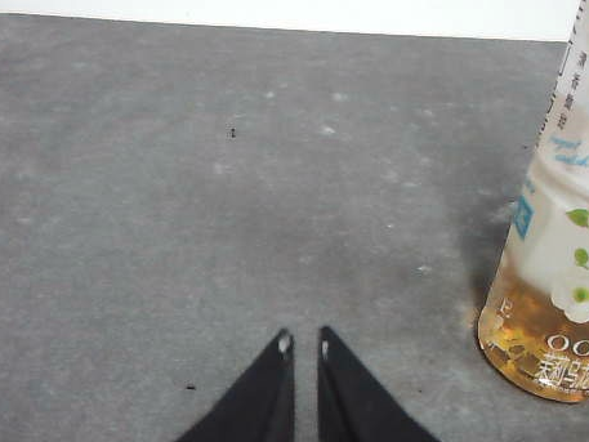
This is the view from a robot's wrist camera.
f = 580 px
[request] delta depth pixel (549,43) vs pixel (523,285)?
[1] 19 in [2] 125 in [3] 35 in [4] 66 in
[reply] 1
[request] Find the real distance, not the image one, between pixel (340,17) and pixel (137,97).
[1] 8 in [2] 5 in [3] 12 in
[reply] 3
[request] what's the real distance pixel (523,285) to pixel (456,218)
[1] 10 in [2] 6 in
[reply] 2
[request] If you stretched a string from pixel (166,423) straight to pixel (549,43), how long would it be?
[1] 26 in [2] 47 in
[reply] 1
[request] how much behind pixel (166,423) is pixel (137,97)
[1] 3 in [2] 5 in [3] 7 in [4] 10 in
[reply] 4
